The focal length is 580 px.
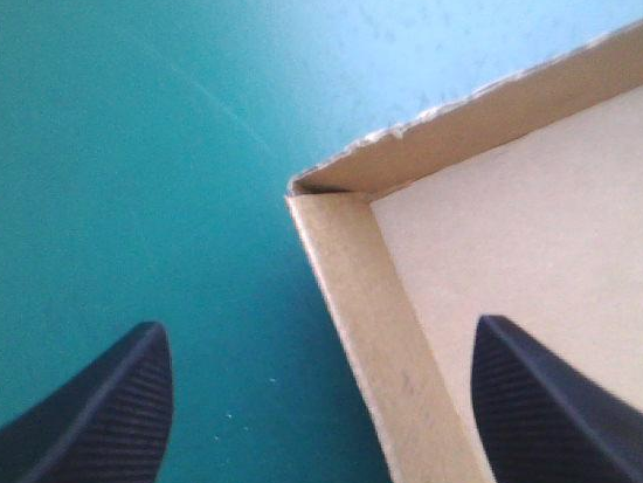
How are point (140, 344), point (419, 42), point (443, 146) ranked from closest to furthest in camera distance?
point (140, 344) < point (443, 146) < point (419, 42)

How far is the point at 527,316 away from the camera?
270 mm

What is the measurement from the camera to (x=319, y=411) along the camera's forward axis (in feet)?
0.971

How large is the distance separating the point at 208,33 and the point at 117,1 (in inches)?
2.25

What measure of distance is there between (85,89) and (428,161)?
0.648 feet

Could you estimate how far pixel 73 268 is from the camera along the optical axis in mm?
320

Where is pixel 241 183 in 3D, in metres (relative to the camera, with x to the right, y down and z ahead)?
(-0.042, -0.031, 0.300)

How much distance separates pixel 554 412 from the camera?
85 millimetres

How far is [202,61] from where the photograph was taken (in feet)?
0.988

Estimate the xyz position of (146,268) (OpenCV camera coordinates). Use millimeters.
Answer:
(-94, 14, 312)

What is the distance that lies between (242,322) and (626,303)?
181 mm

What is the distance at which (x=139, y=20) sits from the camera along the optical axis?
1.010 feet

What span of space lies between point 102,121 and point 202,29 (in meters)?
0.075

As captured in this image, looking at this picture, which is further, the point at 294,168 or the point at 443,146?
the point at 294,168

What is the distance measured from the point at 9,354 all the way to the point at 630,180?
33.1 centimetres

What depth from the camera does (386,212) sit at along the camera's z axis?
0.924ft

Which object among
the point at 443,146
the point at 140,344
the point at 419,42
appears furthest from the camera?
the point at 419,42

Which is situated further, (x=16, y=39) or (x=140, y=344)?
(x=16, y=39)

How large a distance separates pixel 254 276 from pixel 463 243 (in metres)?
0.106

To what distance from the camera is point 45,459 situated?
2.83 inches

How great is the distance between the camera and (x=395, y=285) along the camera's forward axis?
10.56 inches

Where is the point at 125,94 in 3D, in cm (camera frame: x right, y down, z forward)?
(-10.6, -8.0, 31.1)

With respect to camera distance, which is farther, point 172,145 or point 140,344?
point 172,145
